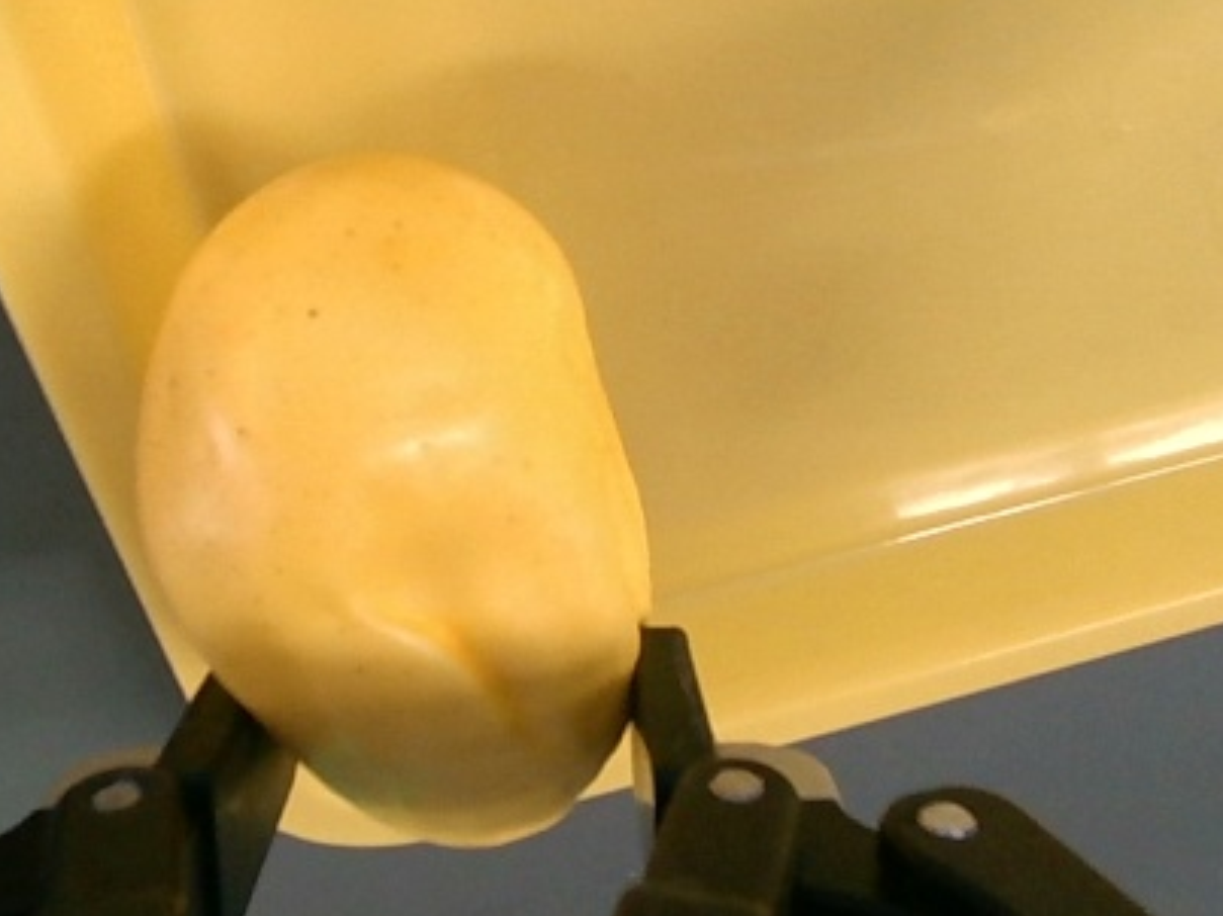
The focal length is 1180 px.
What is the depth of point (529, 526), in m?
0.13
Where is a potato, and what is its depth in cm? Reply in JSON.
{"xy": [392, 520], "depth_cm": 12.4}
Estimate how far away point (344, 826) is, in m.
0.24
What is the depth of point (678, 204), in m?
0.21
